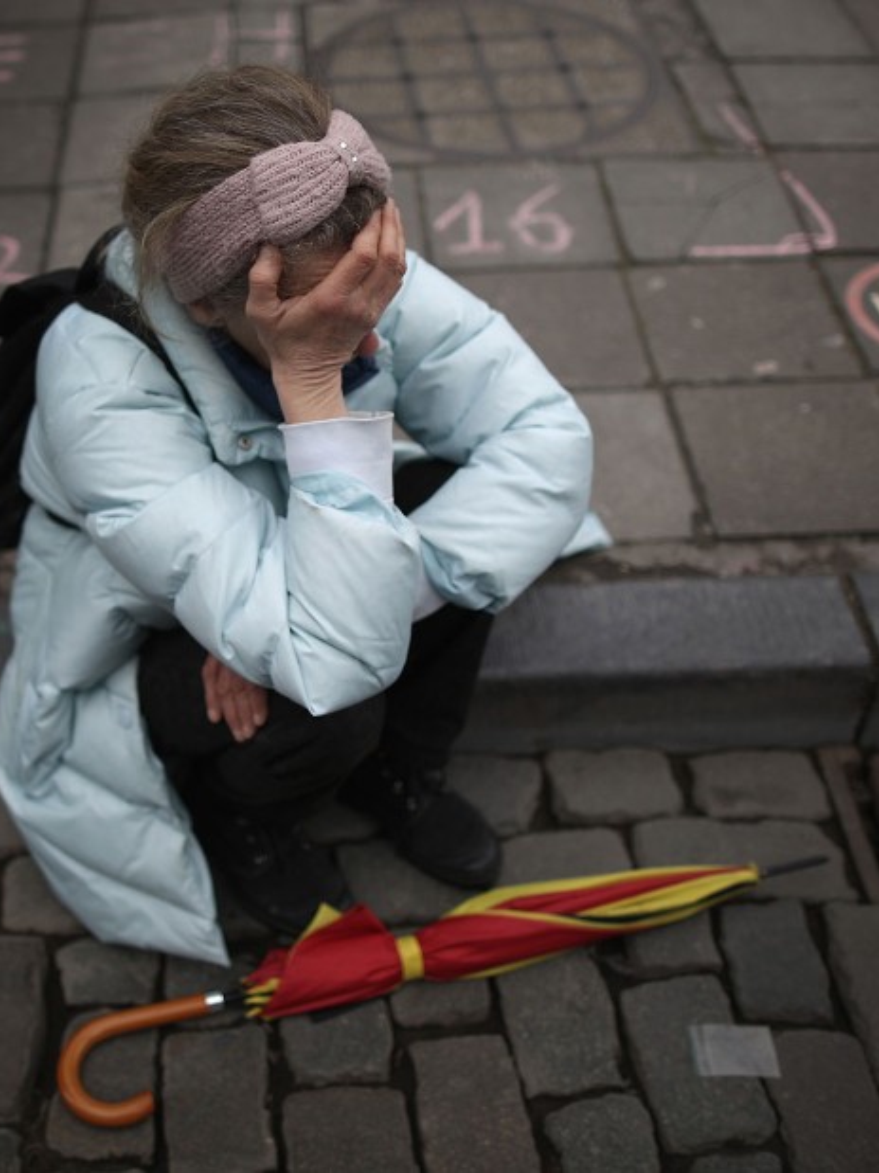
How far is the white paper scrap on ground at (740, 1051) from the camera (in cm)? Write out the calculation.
Endpoints: (691, 1050), (777, 1052)
Physical span ≈ 14.6 cm
Span in the image = √((777 − 691)² + (1052 − 1050)²) = 86 px
Focal length ≈ 1390 px
Distance = focal length × physical span ÷ span in the image = 1390 × 14.6 ÷ 86 = 236.0 cm
